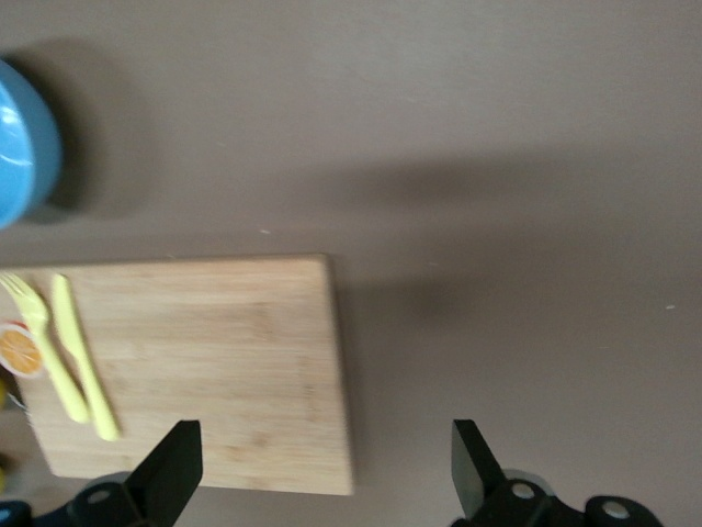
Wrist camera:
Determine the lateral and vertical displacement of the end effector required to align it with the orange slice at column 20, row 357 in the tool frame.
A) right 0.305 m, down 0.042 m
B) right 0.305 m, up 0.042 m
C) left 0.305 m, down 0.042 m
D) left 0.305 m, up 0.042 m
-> C) left 0.305 m, down 0.042 m
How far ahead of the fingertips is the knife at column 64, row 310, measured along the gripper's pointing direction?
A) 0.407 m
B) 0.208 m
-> B) 0.208 m
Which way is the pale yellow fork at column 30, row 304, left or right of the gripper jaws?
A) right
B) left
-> B) left
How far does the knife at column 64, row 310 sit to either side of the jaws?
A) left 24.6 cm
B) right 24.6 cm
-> A) left 24.6 cm
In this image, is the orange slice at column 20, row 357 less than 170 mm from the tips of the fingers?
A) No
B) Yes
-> A) No
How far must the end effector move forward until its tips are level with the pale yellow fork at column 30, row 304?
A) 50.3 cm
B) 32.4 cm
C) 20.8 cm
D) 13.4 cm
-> C) 20.8 cm
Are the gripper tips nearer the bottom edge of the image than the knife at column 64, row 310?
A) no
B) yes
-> B) yes
